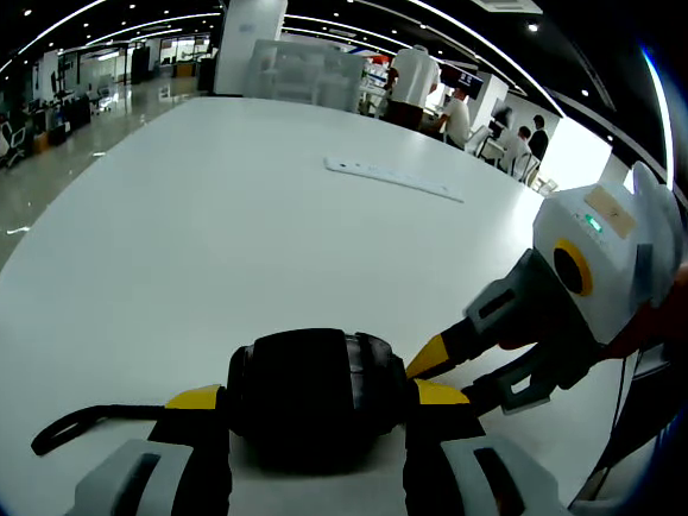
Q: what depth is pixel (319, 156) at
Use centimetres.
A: Depth: 38.1 centimetres.
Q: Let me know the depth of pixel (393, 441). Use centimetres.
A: 12.9 centimetres or so.
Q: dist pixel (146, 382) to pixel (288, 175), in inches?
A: Looks like 11.2 inches.
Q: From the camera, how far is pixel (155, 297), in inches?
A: That's 6.1 inches.
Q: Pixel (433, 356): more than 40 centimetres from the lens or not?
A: no
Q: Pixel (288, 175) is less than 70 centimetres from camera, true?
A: yes
